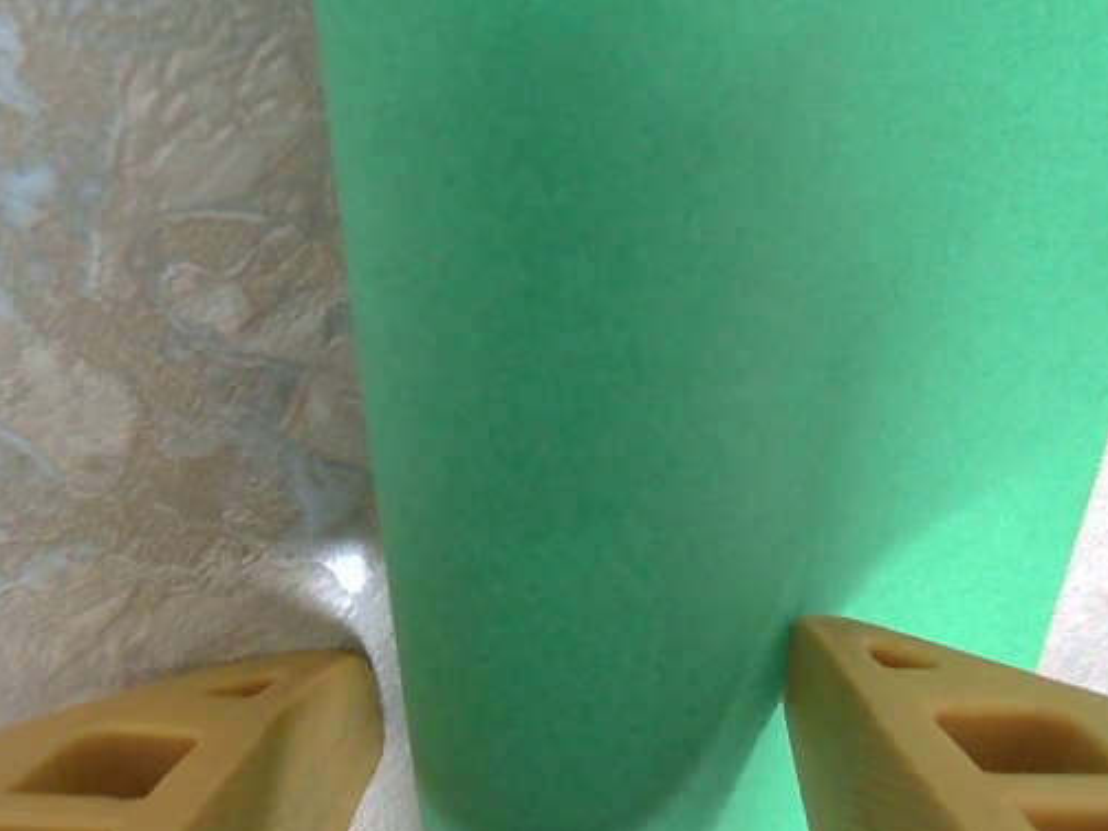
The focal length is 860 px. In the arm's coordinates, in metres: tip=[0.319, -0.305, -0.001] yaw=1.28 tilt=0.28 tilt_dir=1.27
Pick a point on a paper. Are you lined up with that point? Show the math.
Paper: pixel (736, 219)
Going straight down, the gripper lands at: (558, 658)
Error right in the picture ~ 0.014 m
Error up in the picture ~ 0.049 m
Picture right, in the arm's axes = (cos(yaw), sin(yaw)) = (cos(1.28), sin(1.28)) = (0.287, 0.958)
Picture up, in the arm's axes = (-sin(yaw), cos(yaw)) = (-0.958, 0.287)
Move = error right * picture right + error up * picture up = 0.014 * (0.287, 0.958) + 0.049 * (-0.958, 0.287) = (-0.043, 0.027) m
Target = tip + move = (0.319, -0.305) + (-0.043, 0.027) = (0.276, -0.278) m
Length of the move = sqrt((-0.043)**2 + 0.027**2) = 0.051 m
Lined up (within 0.02 m)? 0.051 >= 0.02, so no
